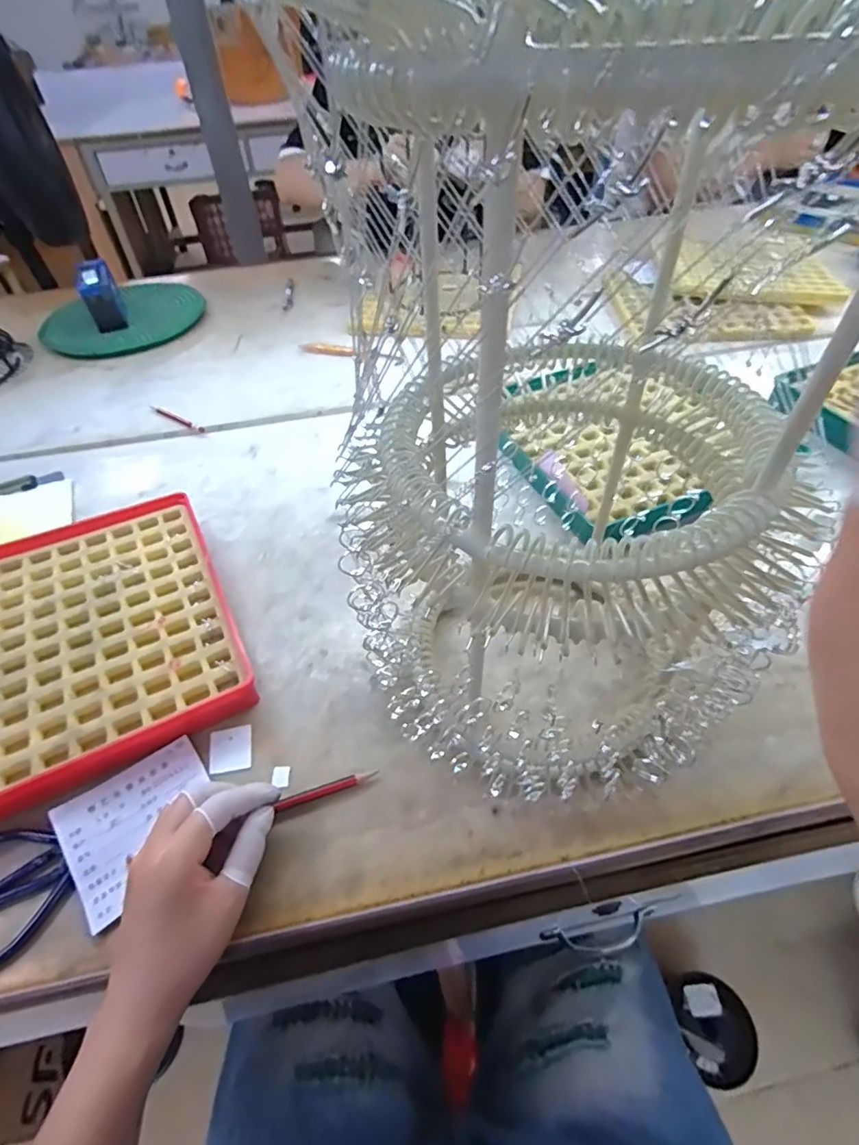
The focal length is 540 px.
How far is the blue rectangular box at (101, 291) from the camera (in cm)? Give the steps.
Edge pixels: (83, 261), (119, 330)
True size ≈ 12.5 cm
Size in the image = √((119 − 83)² + (330 − 261)²) = 78 px
Distance from the camera = focal length × true size ÷ size in the image = 540 × 12.5 ÷ 78 = 86.5 cm
